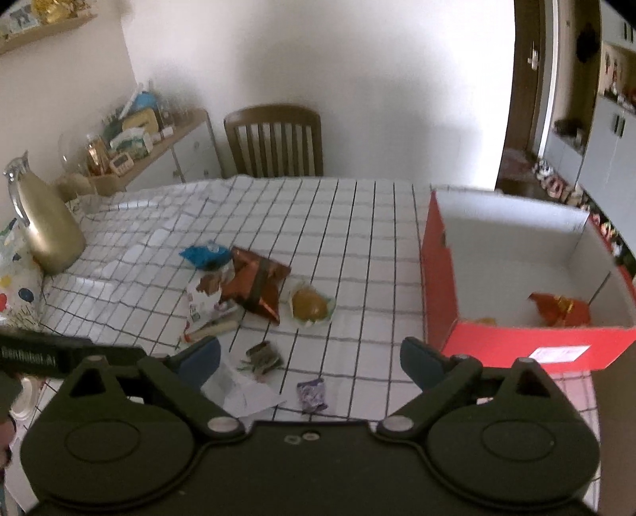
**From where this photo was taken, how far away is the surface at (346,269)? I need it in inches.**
The camera is 16.3 in from the surface at (346,269).

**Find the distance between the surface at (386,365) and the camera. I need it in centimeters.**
The depth is 30.6 cm.

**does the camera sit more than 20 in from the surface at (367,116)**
Yes.

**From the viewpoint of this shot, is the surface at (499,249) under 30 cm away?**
No.

